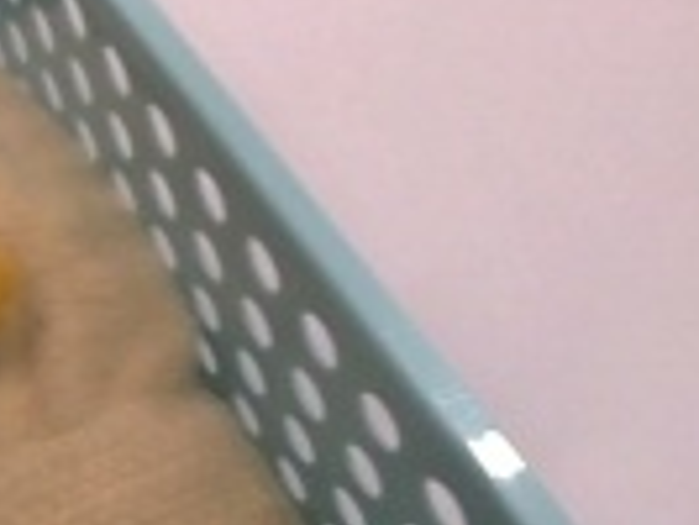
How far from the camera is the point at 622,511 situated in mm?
228

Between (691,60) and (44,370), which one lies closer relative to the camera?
(44,370)

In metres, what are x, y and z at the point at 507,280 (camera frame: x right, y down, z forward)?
(0.034, 0.005, 0.257)

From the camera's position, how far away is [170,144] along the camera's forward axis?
7.30 inches

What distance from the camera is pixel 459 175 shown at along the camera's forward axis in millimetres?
273

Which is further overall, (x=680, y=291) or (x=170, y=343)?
(x=680, y=291)

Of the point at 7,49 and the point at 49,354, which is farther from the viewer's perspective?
the point at 7,49

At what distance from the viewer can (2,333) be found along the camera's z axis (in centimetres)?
18.4

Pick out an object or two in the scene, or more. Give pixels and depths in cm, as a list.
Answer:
- cream knitted glove (23, 506): 16.9 cm

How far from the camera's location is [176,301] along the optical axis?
199mm

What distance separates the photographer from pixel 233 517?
0.584ft

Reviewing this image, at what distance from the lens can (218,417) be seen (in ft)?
0.621

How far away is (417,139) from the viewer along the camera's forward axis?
278 mm

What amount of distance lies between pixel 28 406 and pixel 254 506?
40 millimetres

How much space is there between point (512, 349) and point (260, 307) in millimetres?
86

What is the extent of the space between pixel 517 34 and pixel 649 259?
0.072m

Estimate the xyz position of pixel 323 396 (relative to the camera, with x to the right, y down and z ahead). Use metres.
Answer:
(-0.004, 0.020, 0.170)

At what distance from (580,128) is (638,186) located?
0.021 m
